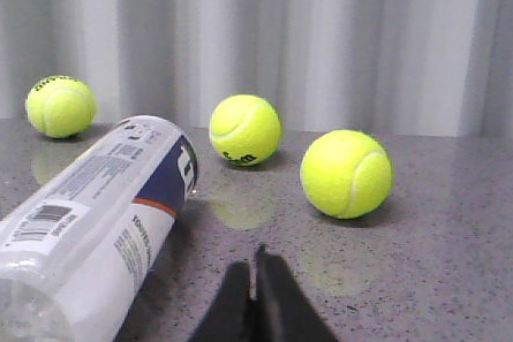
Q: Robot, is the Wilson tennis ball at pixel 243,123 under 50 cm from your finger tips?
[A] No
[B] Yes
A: B
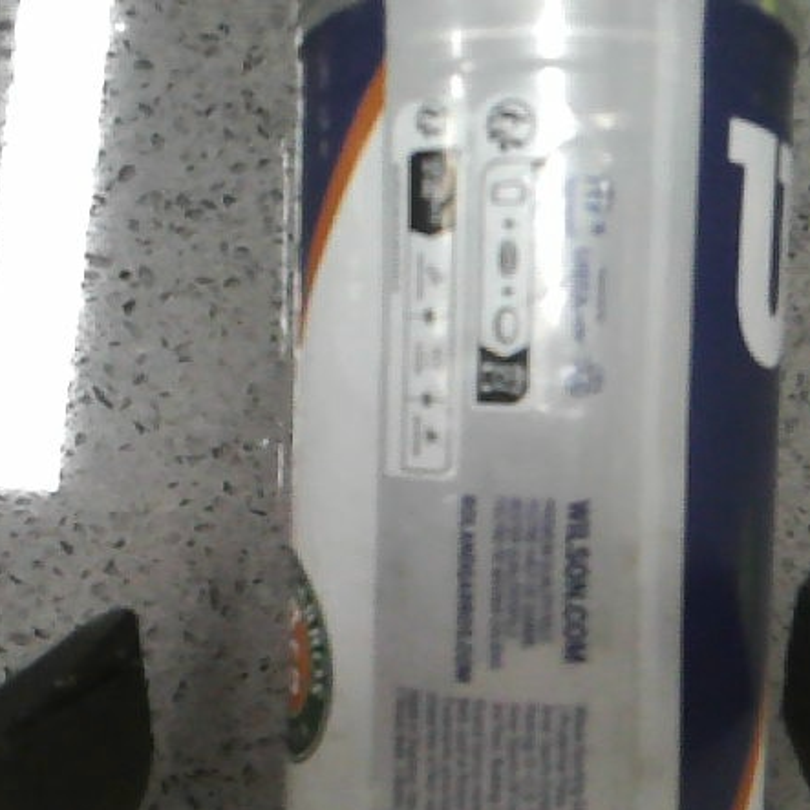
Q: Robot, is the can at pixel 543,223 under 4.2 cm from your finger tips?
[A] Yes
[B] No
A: B
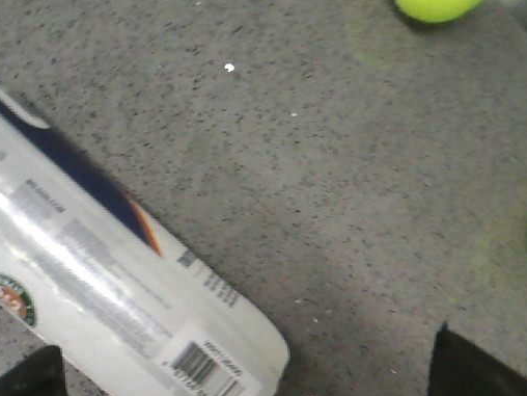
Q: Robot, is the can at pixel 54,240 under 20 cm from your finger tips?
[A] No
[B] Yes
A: B
